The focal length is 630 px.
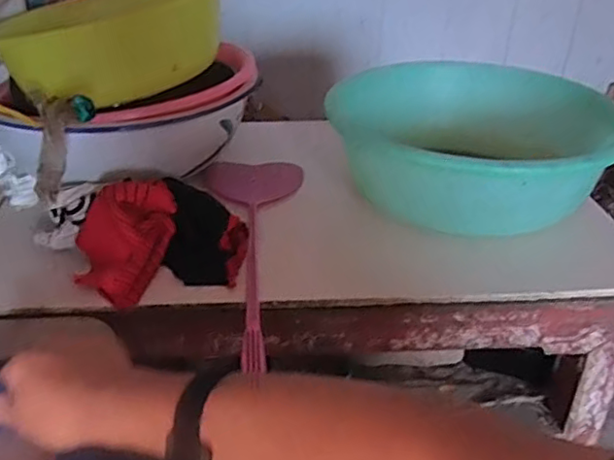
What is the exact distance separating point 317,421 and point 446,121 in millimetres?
709

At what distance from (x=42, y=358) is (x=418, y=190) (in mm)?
424

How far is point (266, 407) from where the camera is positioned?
0.37m

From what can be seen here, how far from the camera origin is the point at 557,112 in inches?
34.98

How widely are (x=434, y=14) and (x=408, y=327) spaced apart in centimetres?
135.1

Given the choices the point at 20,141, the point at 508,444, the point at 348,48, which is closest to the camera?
the point at 508,444

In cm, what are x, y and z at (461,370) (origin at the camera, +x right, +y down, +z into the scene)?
(22.2, 20.2, 91.8)

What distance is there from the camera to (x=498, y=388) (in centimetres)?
87.3

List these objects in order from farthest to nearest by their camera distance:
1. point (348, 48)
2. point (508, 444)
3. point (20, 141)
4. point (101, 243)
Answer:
point (348, 48) → point (20, 141) → point (101, 243) → point (508, 444)

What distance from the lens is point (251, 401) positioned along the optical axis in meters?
0.38

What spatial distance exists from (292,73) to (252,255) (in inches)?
48.07

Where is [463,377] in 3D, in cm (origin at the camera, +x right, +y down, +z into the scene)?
(22.4, 21.2, 91.5)

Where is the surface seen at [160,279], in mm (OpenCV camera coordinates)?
(-159, 53, 672)

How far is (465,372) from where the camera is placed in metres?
0.92

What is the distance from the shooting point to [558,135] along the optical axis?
2.909 ft

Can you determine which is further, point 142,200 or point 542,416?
point 542,416

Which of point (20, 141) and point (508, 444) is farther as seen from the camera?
point (20, 141)

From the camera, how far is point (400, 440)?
1.023 feet

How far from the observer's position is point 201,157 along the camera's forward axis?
0.83 metres

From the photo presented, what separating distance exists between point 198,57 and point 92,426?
0.49m

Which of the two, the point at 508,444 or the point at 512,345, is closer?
the point at 508,444

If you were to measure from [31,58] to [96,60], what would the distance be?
0.250 ft

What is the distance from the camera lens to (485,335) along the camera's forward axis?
726 millimetres
